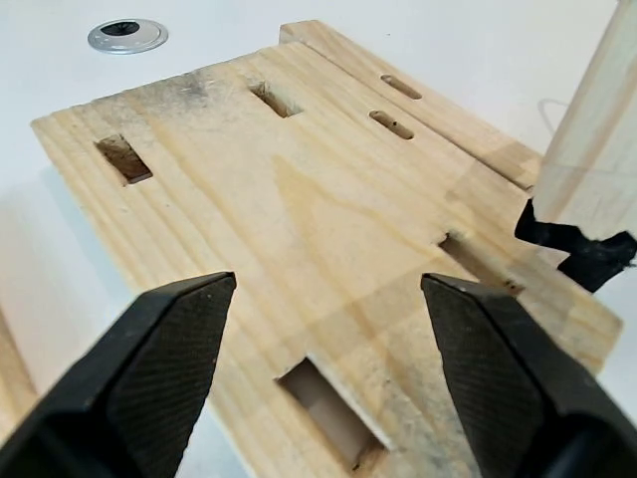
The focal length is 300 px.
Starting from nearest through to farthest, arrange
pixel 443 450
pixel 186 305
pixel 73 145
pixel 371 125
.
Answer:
pixel 186 305 → pixel 443 450 → pixel 73 145 → pixel 371 125

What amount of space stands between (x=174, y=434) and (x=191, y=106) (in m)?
0.16

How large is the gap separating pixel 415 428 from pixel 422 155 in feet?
0.43

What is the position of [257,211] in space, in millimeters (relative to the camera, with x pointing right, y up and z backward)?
(-29, 21, -130)

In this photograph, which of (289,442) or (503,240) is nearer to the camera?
(289,442)

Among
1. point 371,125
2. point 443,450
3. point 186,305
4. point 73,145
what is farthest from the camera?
point 371,125

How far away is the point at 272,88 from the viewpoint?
180 millimetres

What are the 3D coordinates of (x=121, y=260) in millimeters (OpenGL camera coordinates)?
(-74, 0, -110)

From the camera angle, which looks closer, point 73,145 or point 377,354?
point 377,354

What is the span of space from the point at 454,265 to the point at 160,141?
0.15 meters

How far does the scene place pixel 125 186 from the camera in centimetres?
12.8

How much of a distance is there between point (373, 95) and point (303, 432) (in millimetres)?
190

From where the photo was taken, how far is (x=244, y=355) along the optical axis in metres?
0.10

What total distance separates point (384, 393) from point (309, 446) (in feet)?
0.09

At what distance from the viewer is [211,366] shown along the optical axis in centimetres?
8.5

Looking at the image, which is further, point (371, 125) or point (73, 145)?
point (371, 125)

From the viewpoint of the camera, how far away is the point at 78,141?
0.14 meters

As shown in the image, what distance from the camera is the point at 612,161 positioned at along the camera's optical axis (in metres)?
0.09

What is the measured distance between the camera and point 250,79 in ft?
0.59

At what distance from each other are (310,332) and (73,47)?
11.53 inches

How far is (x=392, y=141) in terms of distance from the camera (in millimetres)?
167

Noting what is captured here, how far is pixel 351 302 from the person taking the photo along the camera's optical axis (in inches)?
4.50

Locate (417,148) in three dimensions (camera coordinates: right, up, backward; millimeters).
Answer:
(51, 62, -167)
